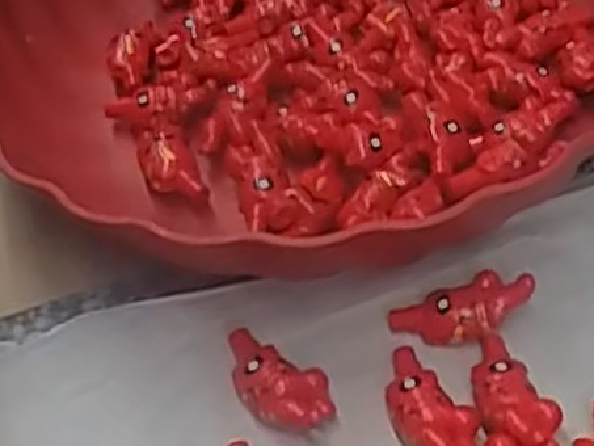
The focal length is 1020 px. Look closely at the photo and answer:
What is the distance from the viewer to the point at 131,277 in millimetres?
325

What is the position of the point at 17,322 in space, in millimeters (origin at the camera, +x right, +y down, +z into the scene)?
(-87, 31, 325)

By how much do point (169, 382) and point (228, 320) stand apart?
0.087 ft

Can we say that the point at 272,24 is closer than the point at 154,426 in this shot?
No

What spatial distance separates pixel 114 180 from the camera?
36.3cm

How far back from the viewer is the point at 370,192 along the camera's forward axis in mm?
318

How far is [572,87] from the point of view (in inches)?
13.26

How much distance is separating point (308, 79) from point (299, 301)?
0.087 meters

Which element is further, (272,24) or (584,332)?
(272,24)

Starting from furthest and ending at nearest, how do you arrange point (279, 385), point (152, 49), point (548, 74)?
1. point (152, 49)
2. point (548, 74)
3. point (279, 385)

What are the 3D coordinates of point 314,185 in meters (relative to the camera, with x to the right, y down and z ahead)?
(0.005, -0.012, 0.327)

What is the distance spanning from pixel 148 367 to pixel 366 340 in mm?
65

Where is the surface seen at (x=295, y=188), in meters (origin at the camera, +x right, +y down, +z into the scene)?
(0.000, -0.011, 0.325)

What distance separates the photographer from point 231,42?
1.254 feet

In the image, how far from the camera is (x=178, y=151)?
0.348m

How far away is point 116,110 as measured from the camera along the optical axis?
374 millimetres

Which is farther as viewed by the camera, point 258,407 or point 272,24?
point 272,24

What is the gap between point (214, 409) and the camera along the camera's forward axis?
29.4 centimetres

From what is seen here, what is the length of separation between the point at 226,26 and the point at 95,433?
6.62 inches

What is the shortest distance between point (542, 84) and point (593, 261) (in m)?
0.068

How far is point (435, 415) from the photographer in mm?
275

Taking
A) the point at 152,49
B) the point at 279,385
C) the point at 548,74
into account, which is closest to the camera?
the point at 279,385

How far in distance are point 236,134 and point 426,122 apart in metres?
0.066
